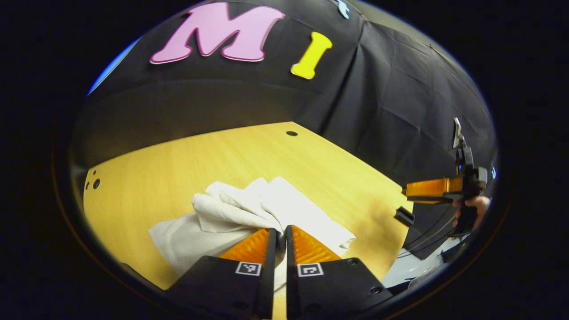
What depth would a depth sensor at the camera report for the spot at pixel (393, 146)? (in cm)
=> about 73.7 centimeters
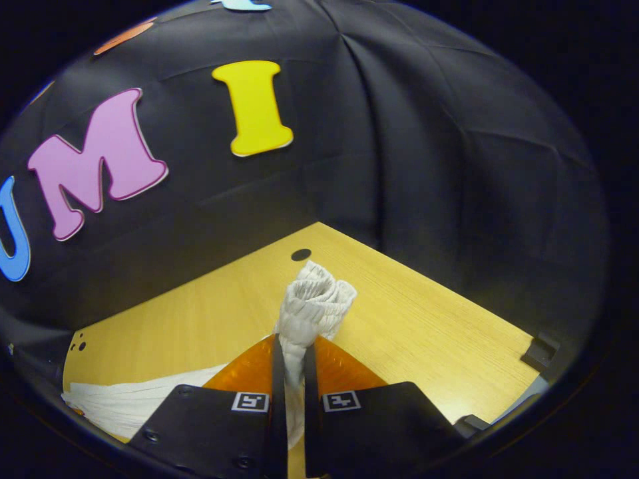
What depth would a depth sensor at the camera report for the spot at pixel (292, 345)? (in cm)
=> about 12.3 centimeters
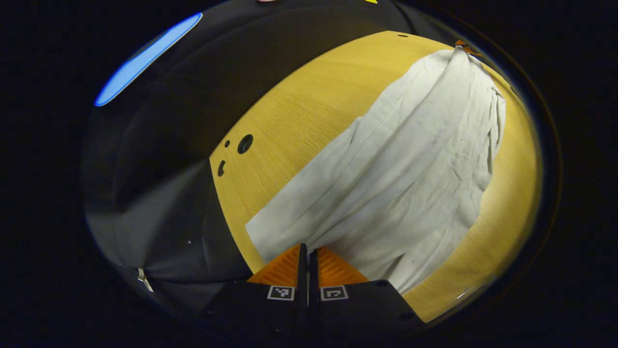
What depth would a depth sensor at the camera report for the wooden table @ (300, 116)? (in cm)
=> about 29.3 centimeters
